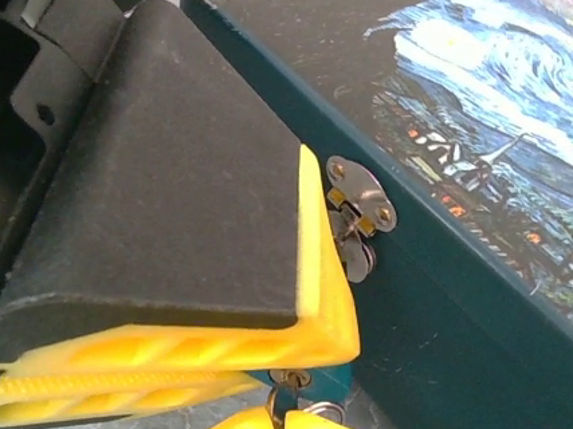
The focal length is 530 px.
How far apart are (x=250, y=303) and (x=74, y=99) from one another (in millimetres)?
35

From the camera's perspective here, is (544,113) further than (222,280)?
Yes

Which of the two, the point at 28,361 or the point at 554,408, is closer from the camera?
the point at 28,361

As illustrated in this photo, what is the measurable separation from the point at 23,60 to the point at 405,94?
9.3cm

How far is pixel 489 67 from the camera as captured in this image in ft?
0.507

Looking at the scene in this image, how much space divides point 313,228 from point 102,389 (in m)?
0.040

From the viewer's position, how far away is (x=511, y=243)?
4.33 inches

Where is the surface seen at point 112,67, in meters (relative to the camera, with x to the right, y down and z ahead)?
(-0.025, -0.021, 0.076)

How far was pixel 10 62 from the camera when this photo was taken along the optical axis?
0.222ft

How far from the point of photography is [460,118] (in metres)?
0.134

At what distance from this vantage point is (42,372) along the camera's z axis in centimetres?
6.4

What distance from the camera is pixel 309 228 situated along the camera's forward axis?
0.263ft

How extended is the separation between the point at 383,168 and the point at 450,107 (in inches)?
1.31

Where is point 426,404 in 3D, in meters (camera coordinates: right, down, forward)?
(0.041, 0.056, 0.152)

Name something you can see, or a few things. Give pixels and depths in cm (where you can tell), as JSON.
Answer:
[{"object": "padlock", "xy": [328, 381], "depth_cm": 10.4}, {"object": "thin metal key", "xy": [274, 396]}]

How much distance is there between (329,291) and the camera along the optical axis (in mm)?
80

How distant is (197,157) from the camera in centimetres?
7.0
